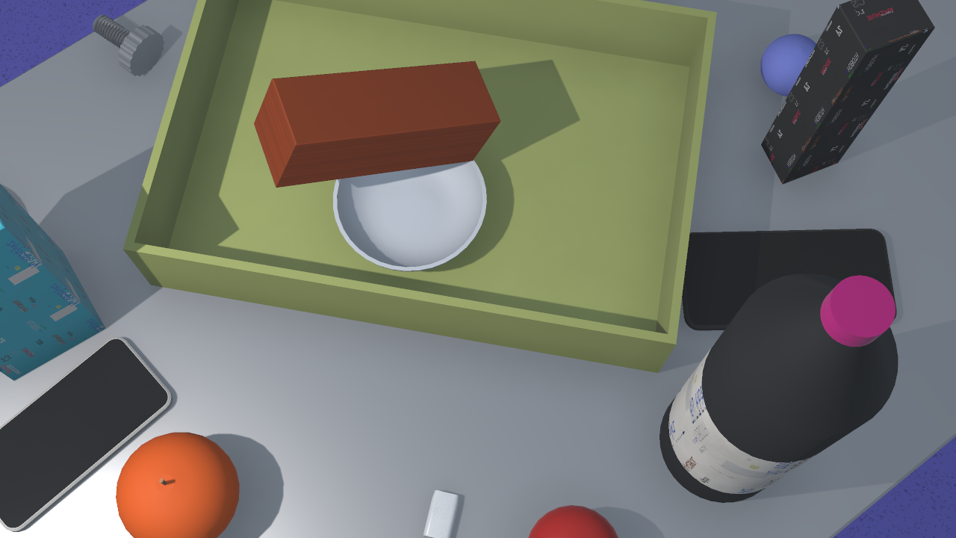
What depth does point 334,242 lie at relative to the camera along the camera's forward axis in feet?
2.86

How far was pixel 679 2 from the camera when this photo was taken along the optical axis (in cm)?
94.9

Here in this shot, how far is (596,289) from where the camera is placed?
33.88 inches

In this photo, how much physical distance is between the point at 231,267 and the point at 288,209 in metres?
0.10

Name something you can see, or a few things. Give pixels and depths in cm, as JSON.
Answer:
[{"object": "box", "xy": [844, 83], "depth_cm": 74.7}, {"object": "bowl", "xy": [411, 214], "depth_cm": 87.5}]

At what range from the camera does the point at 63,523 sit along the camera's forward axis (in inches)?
31.53

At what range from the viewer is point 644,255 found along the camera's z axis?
0.87 m

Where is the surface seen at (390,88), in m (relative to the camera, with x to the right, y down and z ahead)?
(-0.060, -0.124, 0.794)

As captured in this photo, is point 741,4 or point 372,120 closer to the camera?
point 372,120

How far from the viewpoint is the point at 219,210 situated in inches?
34.58

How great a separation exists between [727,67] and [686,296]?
7.94 inches

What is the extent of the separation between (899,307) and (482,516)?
0.35 m

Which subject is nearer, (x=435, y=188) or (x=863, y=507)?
(x=863, y=507)

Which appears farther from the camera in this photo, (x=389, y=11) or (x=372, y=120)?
(x=389, y=11)

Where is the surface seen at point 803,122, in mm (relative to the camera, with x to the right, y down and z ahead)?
(231, -104, 822)

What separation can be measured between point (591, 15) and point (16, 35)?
1265mm

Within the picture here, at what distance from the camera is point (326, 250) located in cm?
86.8

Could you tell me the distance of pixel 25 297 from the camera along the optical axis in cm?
74.2
